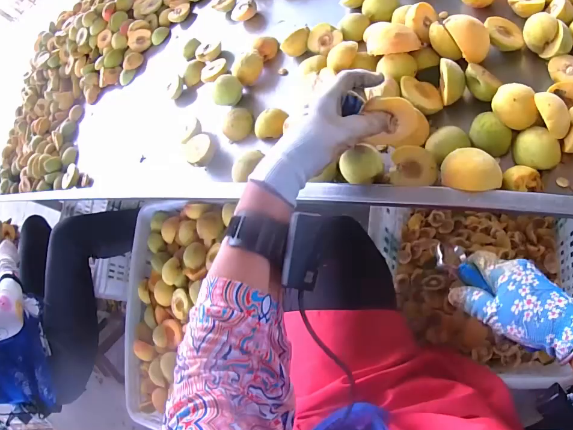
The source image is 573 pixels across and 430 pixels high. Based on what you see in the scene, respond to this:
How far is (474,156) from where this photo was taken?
356mm

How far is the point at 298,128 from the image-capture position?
1.207 feet

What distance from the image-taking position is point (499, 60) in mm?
439

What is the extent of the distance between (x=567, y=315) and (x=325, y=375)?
0.298 metres

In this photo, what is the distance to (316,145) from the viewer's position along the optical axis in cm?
35.9

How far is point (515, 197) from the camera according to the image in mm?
324

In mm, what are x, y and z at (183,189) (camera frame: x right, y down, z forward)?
(-194, -48, 673)

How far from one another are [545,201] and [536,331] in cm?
14.5

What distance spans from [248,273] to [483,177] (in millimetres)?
258

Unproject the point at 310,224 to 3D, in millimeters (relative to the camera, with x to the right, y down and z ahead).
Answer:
(21, 8, 332)

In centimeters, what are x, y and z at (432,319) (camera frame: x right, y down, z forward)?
(24.5, 18.0, 57.9)

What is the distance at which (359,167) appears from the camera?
433mm

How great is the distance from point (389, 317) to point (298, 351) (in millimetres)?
129

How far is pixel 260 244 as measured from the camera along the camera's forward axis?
34.3cm

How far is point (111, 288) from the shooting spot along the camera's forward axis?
3.243 ft

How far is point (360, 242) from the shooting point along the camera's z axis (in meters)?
0.536
